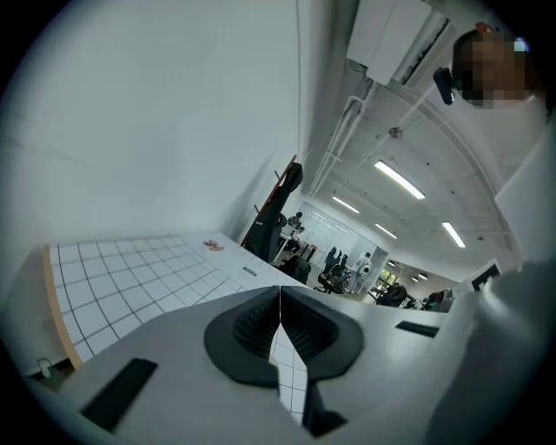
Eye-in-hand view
(1) 3 meters — is the point at (303, 242) closer than that to the camera?
Solution: No
(2) Is the point at (183, 287) further away from the camera than the point at (399, 226)?
Solution: No
(3) From this vantage point, how far off is the point at (275, 239) in m?
Solution: 1.46 meters
